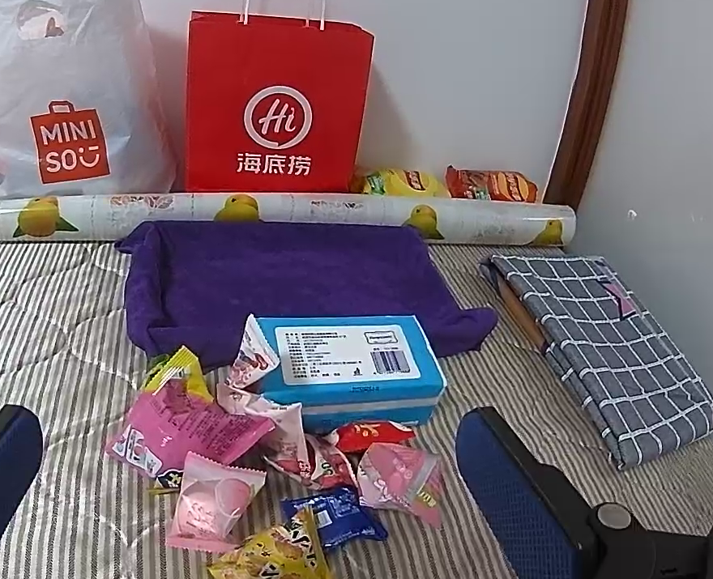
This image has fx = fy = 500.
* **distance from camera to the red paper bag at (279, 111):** 23.0 inches
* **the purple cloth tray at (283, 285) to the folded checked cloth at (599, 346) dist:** 15.3 inches
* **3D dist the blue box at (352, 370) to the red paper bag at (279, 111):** 13.8 inches
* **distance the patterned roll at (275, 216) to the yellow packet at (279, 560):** 17.0 inches
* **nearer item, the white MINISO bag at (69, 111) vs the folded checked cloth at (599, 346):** the white MINISO bag
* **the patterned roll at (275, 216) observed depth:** 24.0 inches
